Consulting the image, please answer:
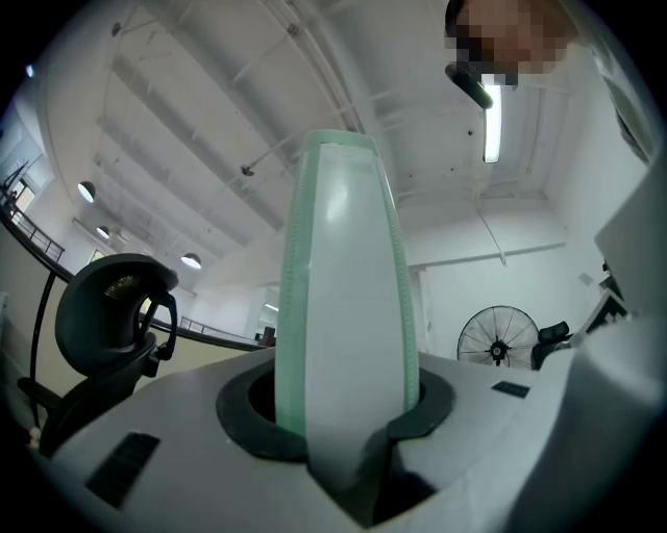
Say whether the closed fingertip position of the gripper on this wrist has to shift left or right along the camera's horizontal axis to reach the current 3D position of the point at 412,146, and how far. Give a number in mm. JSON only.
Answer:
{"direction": "right", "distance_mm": 1076}

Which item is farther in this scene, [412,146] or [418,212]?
[418,212]

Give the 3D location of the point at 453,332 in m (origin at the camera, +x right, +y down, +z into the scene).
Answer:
(1.292, 0.727, 1.388)

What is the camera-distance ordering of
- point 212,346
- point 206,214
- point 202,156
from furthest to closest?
point 206,214
point 202,156
point 212,346

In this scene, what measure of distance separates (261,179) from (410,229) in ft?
9.336

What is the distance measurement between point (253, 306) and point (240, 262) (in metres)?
1.439

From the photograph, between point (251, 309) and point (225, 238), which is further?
point (225, 238)

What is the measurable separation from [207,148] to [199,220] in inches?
80.72

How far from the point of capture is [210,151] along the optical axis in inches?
81.75

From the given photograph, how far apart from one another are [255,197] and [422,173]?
127.78 inches

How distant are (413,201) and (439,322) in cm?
190.6

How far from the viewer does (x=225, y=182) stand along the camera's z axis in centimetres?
258.1

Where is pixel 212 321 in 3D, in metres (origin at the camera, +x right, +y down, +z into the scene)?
(-3.489, 1.591, 3.696)

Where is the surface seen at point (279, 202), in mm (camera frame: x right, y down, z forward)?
(-1184, -1377, 3183)

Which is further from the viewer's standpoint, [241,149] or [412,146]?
[241,149]

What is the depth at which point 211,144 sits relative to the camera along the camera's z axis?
195.7 centimetres

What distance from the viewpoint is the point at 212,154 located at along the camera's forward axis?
2.137 meters

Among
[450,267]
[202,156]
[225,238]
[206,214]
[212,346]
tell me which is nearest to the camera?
[212,346]

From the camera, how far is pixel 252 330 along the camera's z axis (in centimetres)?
321.4

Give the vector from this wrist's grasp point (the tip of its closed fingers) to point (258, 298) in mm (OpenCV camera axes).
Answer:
(-1815, 732, 3415)

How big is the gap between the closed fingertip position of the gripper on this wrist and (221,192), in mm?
3120

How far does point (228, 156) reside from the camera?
7.282 ft

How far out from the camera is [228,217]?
11.326ft

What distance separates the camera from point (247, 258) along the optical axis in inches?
154.86

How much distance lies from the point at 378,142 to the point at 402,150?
1.417 feet

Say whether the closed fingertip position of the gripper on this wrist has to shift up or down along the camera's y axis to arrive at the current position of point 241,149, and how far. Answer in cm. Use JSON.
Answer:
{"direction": "up", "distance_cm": 206.9}

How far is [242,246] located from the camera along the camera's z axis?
4.308 meters
